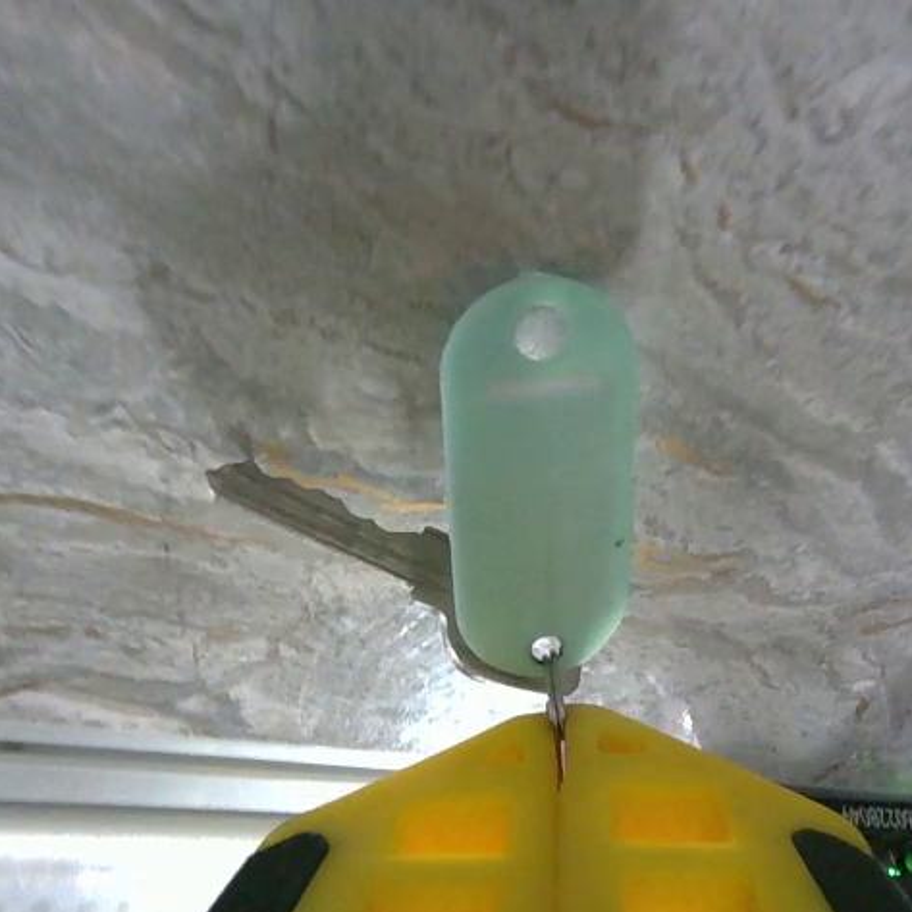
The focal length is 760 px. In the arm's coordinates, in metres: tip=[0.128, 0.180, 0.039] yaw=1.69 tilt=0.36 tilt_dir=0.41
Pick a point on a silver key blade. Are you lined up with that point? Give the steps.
Silver key blade: pixel (328, 525)
Where the gripper would land: (548, 667)
Offset right in the image ≈ -0.029 m
Offset up in the image ≈ 0.011 m
Image right, in the arm's axes = (cos(yaw), sin(yaw)) = (cos(1.69), sin(1.69)) = (-0.119, 0.993)
Image up, in the arm's axes = (-sin(yaw), cos(yaw)) = (-0.993, -0.119)
Move = offset right × image right + offset up × image up = -0.029 × (-0.119, 0.993) + 0.011 × (-0.993, -0.119) = (-0.007, -0.030) m
New position = tip + move = (0.128, 0.180) + (-0.007, -0.030) = (0.121, 0.150) m
Distance to move = √((-0.007)² + (-0.030)²) = 0.031 m
Lined up (within 0.02 m)? 0.031 ≥ 0.02, so no
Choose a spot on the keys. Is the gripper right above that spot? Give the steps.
Keys: pixel (538, 481)
Where the gripper would land: (548, 667)
Offset right in the image ≈ 0.000 m
Offset up in the image ≈ 0.027 m
Image right, in the arm's axes = (cos(yaw), sin(yaw)) = (cos(1.69), sin(1.69)) = (-0.119, 0.993)
Image up, in the arm's axes = (-sin(yaw), cos(yaw)) = (-0.993, -0.119)
Move = offset right × image right + offset up × image up = 0.000 × (-0.119, 0.993) + 0.027 × (-0.993, -0.119) = (-0.027, -0.003) m
New position = tip + move = (0.128, 0.180) + (-0.027, -0.003) = (0.101, 0.177) m
Distance to move = √((-0.027)² + (-0.003)²) = 0.027 m
Lined up (within 0.02 m)? 0.027 ≥ 0.02, so no
